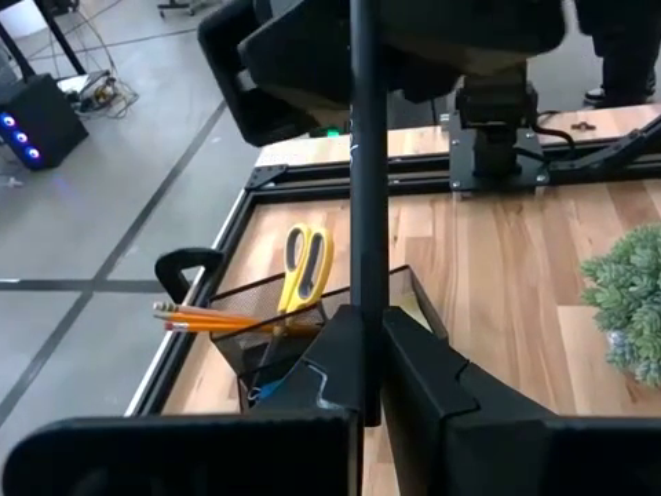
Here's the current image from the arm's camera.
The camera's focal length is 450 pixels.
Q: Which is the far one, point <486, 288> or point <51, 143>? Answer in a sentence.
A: Of point <486, 288> and point <51, 143>, the one sitting further away is point <51, 143>.
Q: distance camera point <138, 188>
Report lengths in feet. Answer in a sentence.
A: Looking through the camera, point <138, 188> is about 9.1 feet away.
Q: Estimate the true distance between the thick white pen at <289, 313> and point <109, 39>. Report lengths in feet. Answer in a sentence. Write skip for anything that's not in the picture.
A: skip
